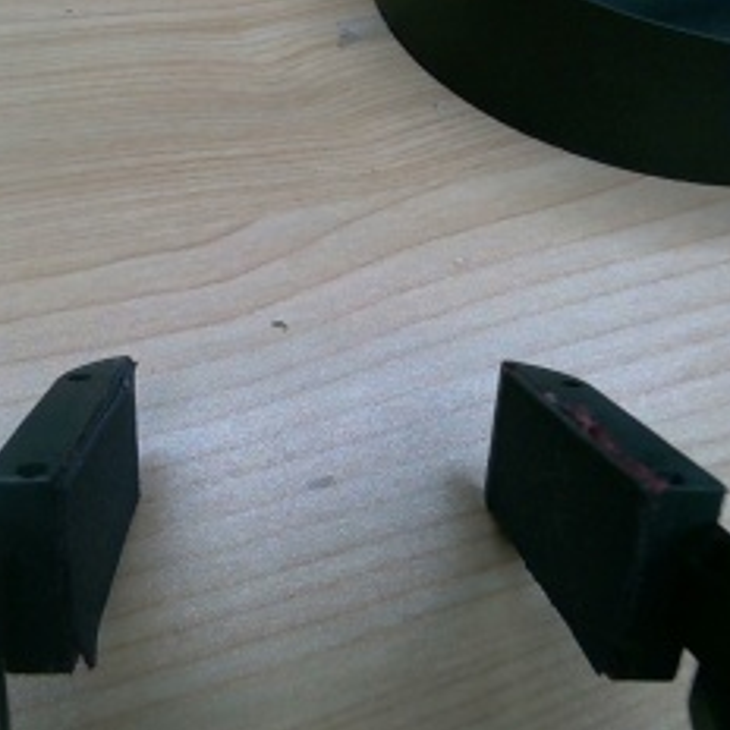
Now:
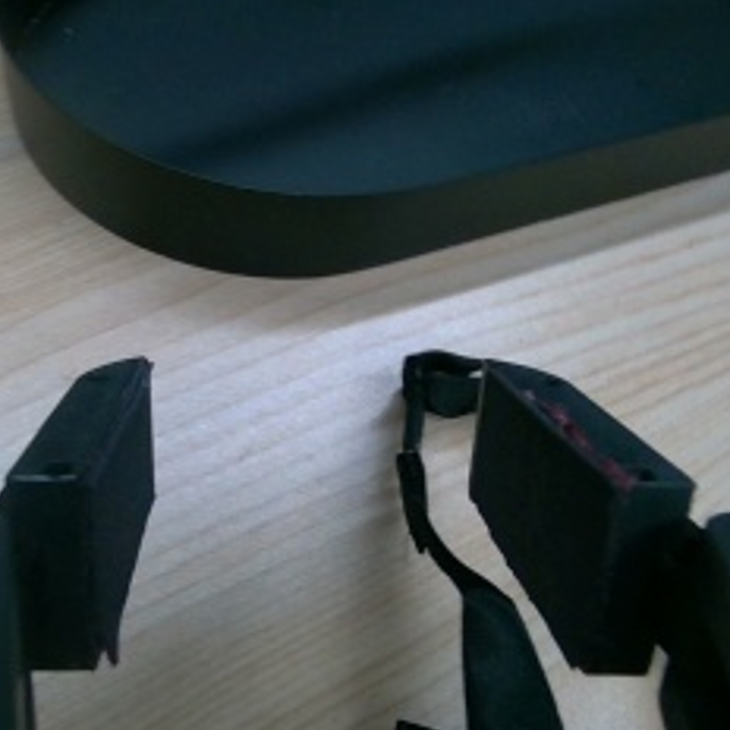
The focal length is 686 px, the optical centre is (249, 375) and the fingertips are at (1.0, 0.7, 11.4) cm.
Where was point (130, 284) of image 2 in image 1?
[523, 174]
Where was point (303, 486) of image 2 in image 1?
out of view
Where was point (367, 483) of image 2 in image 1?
out of view
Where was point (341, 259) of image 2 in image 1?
out of view
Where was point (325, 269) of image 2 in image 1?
out of view
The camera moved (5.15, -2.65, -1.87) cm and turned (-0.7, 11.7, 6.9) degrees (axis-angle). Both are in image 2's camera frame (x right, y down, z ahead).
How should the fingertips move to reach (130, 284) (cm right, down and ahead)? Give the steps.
Same point in image 1: (523, 174)
Lens distortion: small
With the camera's turn undone = (523, 174) rotated by (0.7, -11.7, -6.9) degrees = (347, 154)
Disparity in x = 347 - 130 = 217 px
Pixels from centre = 347 - 249 = 98 px
Depth = (focal length × move right - pixels from centre × move ahead) / disparity = (686 × 5.15 - 98 × (-1.87)) / 217 = (3532.9 - (-183.26)) / 217 = 3716.16 / 217 = 17.1 cm
Right of the camera = (x - centre x) × depth / focal length = (130 - 249) × 17.1 / 686 = -3.0 cm
Down from the camera = (y - centre y) × depth / focal length = (284 - 375) × 17.1 / 686 = -2.3 cm
From the fingertips = (right, down, depth) - fingertips = (-3.0, -2.3, 17.1) - (1.0, 0.7, 11.4) = (-4.0, -3.0, 5.7) cm
Between the fingers? no
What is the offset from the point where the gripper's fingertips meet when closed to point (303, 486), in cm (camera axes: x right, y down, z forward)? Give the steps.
Same point in image 1: out of view, so can't triangulate
Depth ≈ 14.8 cm
Right of the camera = (x - centre x) × depth / focal length = (303 - 249) × 14.8 / 686 = 1.2 cm
Down from the camera = (y - centre y) × depth / focal length = (486 - 375) × 14.8 / 686 = 2.4 cm
From the fingertips = (right, down, depth) - fingertips = (1.2, 2.4, 14.8) - (1.0, 0.7, 11.4) = (0.2, 1.7, 3.4) cm
Between the fingers? no
